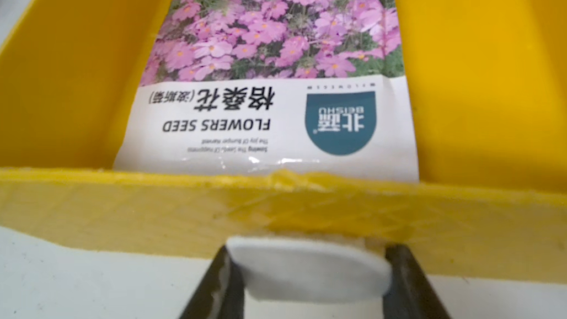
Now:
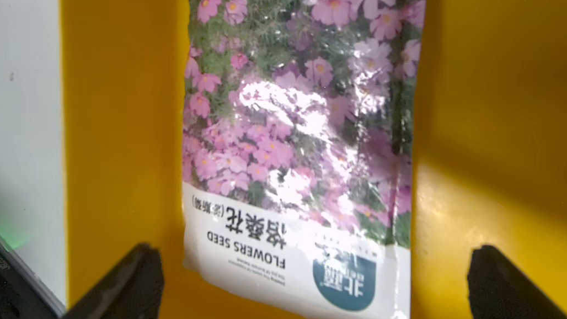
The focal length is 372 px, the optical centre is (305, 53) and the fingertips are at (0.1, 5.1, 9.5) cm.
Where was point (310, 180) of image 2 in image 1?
[303, 45]
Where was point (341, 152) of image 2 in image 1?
[333, 18]
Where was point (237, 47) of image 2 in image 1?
out of view
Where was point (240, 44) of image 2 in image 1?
out of view
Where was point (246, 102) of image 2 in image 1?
out of view
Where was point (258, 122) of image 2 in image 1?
[253, 8]
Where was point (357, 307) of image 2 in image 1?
[357, 145]
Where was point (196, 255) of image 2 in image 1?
[136, 157]
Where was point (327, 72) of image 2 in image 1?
out of view
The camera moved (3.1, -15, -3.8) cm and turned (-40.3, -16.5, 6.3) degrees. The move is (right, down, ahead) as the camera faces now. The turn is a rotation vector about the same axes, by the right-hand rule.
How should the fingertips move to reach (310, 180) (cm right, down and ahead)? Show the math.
Match in image 1: (303, 45)
Lens distortion: small
With the camera's turn undone = (303, 45) rotated by (40.3, 16.5, -6.3) degrees = (417, -295)
Parallax in y = -295 - 180 = -475 px
Pixels from centre = -295 - 53 = -348 px
Depth = (focal length × move down - pixels from centre × move ahead) / parallax = (372 × (-15) - (-348) × (-3.8)) / (-475) = (-5580 - 1322.4) / (-475) = -6902.4 / (-475) = 14.5 cm
Right of the camera ≈ 0.2 cm
Down from the camera ≈ 4.6 cm
Offset = (right, down, depth) - fingertips = (0.2, 4.6, 14.5) - (0.1, 5.1, 9.5) = (0.1, -0.5, 5.0) cm
Between the fingers? no
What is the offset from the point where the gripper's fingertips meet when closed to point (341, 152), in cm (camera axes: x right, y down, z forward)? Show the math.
Match in image 1: (333, 18)
Lens distortion: small
With the camera's turn undone = (333, 18) rotated by (40.3, 16.5, -6.3) degrees = (465, -364)
Parallax in y = -364 - 152 = -516 px
Pixels from centre = -364 - 53 = -417 px
Depth = (focal length × move down - pixels from centre × move ahead) / parallax = (372 × (-15) - (-417) × (-3.8)) / (-516) = (-5580 - 1584.6) / (-516) = -7164.6 / (-516) = 13.9 cm
Right of the camera ≈ 1.4 cm
Down from the camera ≈ 3.4 cm
Offset = (right, down, depth) - fingertips = (1.4, 3.4, 13.9) - (0.1, 5.1, 9.5) = (1.3, -1.7, 4.4) cm
Between the fingers? no
